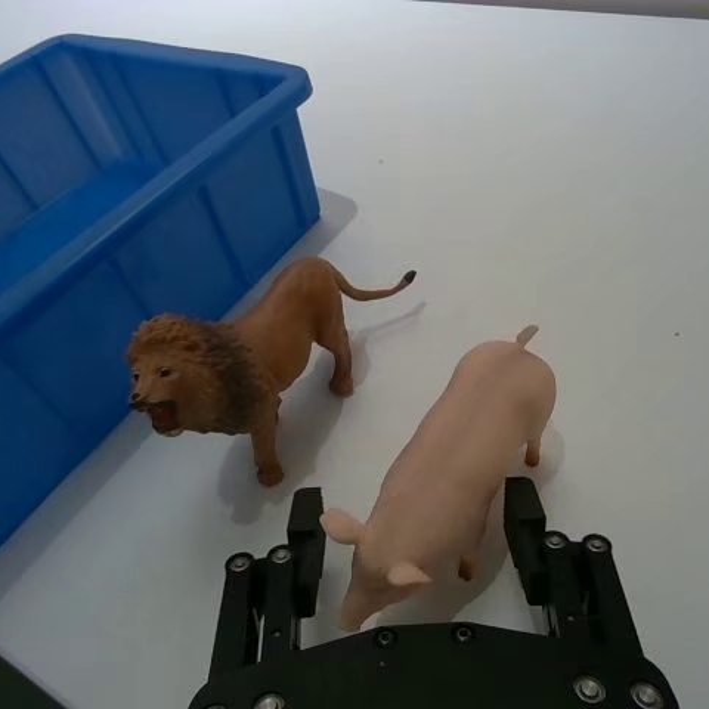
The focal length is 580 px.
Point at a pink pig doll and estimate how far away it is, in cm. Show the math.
Location: (460, 445)
Endpoints: (341, 609), (551, 372)
Apparent size = √((551 − 341)² + (609 − 372)²) = 317 px
True size ≈ 9.1 cm
Distance = focal length × true size ÷ apparent size = 580 × 9.1 ÷ 317 = 16.6 cm
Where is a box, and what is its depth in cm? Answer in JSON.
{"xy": [77, 251], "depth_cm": 18.4}
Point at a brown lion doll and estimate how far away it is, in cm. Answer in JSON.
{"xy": [245, 356], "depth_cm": 17.0}
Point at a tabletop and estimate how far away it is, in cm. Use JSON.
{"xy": [666, 222], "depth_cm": 26.6}
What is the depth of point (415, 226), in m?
0.287
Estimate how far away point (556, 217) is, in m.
0.279
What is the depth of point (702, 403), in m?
0.205
